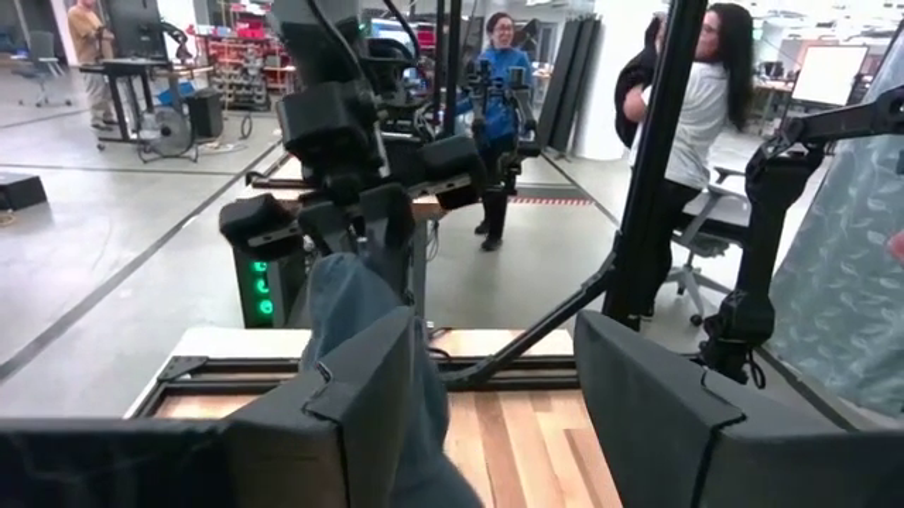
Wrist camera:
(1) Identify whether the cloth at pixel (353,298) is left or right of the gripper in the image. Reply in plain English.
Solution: In this image, the cloth at pixel (353,298) sits on the gripper's left.
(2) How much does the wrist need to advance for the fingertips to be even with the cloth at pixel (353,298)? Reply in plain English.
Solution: The cloth at pixel (353,298) lies ahead of the gripper tips, along the gripper axis, by 15.1 cm.
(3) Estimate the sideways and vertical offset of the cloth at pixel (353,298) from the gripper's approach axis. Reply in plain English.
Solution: Aligning the claw with the cloth at pixel (353,298) in gripper coordinates takes 7.1 cm left and 6.0 cm down.
